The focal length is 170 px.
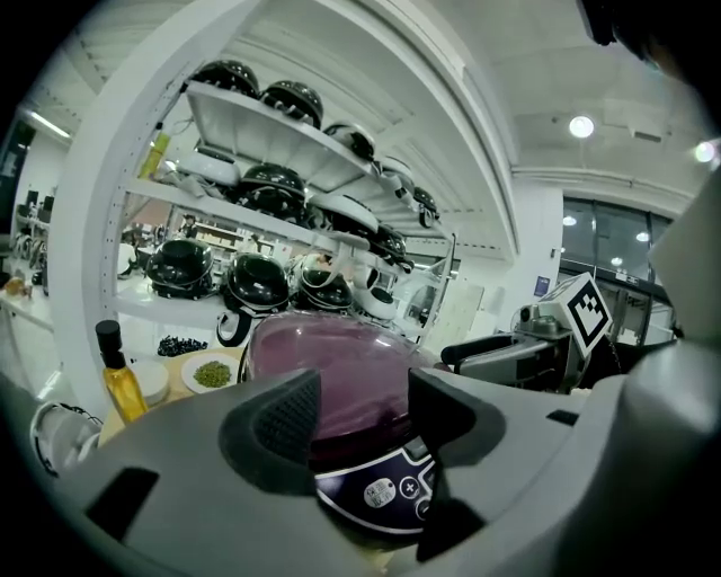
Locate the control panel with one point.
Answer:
[389,490]

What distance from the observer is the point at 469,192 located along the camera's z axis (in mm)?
2021

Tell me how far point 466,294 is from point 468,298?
9.1 cm

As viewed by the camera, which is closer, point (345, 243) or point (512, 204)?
point (345, 243)

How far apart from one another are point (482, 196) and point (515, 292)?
2714 mm

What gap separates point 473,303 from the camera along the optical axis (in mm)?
3537

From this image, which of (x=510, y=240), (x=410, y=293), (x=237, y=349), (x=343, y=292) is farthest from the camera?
(x=410, y=293)

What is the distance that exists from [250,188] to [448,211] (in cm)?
322.0

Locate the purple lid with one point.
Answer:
(339, 362)

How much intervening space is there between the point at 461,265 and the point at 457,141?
12.090 feet

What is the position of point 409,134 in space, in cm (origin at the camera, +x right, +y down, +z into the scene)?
(44.2, -143.2, 126.7)

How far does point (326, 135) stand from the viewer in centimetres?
57.3

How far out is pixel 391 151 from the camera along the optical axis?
1778mm

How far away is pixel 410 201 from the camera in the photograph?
832mm

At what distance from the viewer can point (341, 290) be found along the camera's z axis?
924 millimetres

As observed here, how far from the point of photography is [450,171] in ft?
5.855

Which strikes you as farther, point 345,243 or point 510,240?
point 510,240

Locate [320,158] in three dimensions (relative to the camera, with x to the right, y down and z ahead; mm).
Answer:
(-215, -650, 735)

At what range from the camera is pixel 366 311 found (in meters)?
1.069
